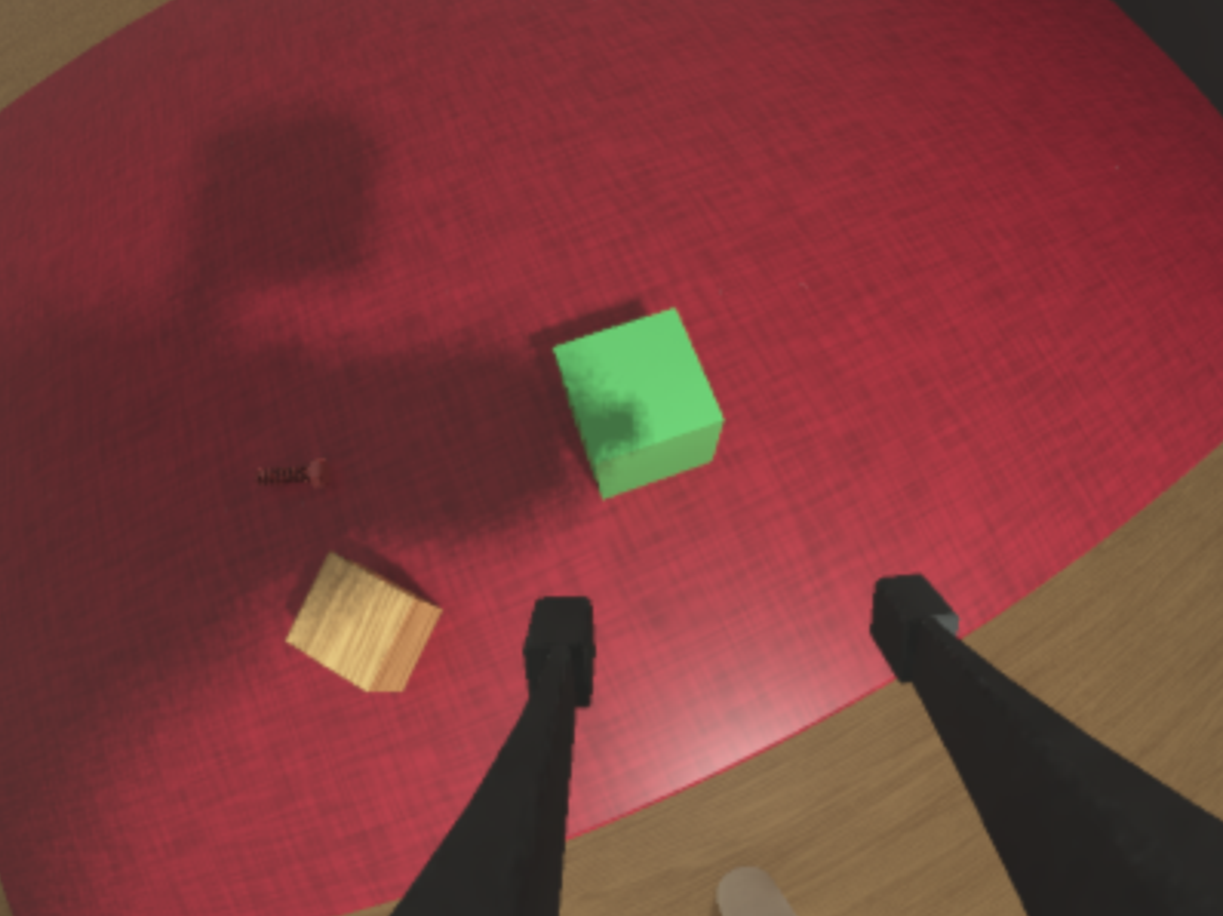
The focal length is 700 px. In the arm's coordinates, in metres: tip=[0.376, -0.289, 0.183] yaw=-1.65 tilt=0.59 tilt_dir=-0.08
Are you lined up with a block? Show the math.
Block: at (640, 401)
Where the gripper would land: (677, 657)
Error right in the picture ~ -0.013 m
Error up in the picture ~ 0.094 m
Picture right, in the arm's axes = (cos(yaw), sin(yaw)) = (cos(-1.65), sin(-1.65)) = (-0.079, -0.997)
Picture up, in the arm's axes = (-sin(yaw), cos(yaw)) = (0.997, -0.079)
Move = error right * picture right + error up * picture up = -0.013 * (-0.079, -0.997) + 0.094 * (0.997, -0.079) = (0.095, 0.006) m
New position = tip + move = (0.376, -0.289) + (0.095, 0.006) = (0.471, -0.283) m
Length of the move = sqrt(0.095**2 + 0.006**2) = 0.095 m
Lined up (within 0.02 m)? 0.095 >= 0.02, so no
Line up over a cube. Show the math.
Cube: at (364, 625)
Where the gripper would land: (677, 657)
Error right in the picture ~ -0.121 m
Error up in the picture ~ 0.011 m
Picture right, in the arm's axes = (cos(yaw), sin(yaw)) = (cos(-1.65), sin(-1.65)) = (-0.079, -0.997)
Picture up, in the arm's axes = (-sin(yaw), cos(yaw)) = (0.997, -0.079)
Move = error right * picture right + error up * picture up = -0.121 * (-0.079, -0.997) + 0.011 * (0.997, -0.079) = (0.021, 0.120) m
New position = tip + move = (0.376, -0.289) + (0.021, 0.120) = (0.397, -0.169) m
Length of the move = sqrt(0.021**2 + 0.120**2) = 0.122 m
Already lined up (within 0.02 m)? 0.122 >= 0.02, so no
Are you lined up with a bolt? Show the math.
Bolt: at (296, 474)
Where the gripper would land: (677, 657)
Error right in the picture ~ -0.174 m
Error up in the picture ~ 0.082 m
Picture right, in the arm's axes = (cos(yaw), sin(yaw)) = (cos(-1.65), sin(-1.65)) = (-0.079, -0.997)
Picture up, in the arm's axes = (-sin(yaw), cos(yaw)) = (0.997, -0.079)
Move = error right * picture right + error up * picture up = -0.174 * (-0.079, -0.997) + 0.082 * (0.997, -0.079) = (0.096, 0.167) m
New position = tip + move = (0.376, -0.289) + (0.096, 0.167) = (0.472, -0.122) m
Length of the move = sqrt(0.096**2 + 0.167**2) = 0.193 m
Lined up (within 0.02 m)? 0.193 >= 0.02, so no
